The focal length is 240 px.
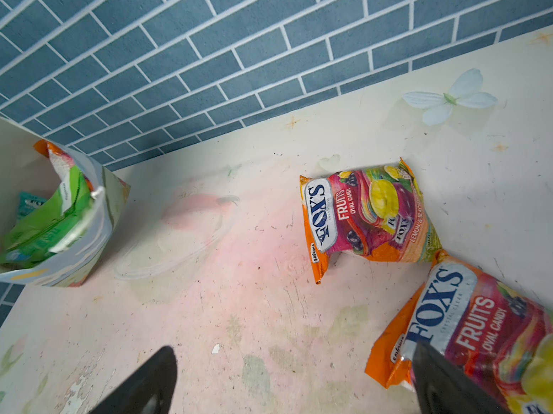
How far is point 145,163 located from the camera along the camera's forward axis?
0.638 m

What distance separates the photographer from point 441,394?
69 millimetres

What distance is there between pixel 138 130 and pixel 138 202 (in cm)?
17.4

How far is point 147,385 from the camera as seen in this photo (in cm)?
7.5

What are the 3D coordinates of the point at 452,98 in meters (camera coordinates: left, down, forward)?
(-0.256, -0.147, 0.341)

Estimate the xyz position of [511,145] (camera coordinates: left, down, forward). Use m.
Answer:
(-0.279, -0.069, 0.271)

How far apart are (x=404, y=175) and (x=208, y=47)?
382 millimetres

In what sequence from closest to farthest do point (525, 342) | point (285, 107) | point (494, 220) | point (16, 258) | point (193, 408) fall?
point (525, 342)
point (494, 220)
point (193, 408)
point (16, 258)
point (285, 107)

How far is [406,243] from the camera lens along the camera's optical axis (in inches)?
9.49

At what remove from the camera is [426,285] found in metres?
0.205

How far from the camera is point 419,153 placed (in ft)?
1.043

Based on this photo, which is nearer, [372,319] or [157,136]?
[372,319]

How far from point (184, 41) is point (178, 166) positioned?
0.232m

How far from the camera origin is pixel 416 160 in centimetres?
31.4

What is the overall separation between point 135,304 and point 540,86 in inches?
25.43

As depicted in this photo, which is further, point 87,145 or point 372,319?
point 87,145

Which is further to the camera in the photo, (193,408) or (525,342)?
(193,408)

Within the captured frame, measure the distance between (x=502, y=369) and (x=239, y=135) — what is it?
1.648ft

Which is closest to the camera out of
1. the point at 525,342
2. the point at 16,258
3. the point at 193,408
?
the point at 525,342

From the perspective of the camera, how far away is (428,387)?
0.075 meters

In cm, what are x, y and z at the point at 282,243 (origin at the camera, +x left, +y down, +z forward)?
(-1.0, 4.9, 33.7)

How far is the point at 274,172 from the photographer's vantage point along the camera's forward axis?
0.419m

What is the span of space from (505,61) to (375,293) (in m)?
0.368
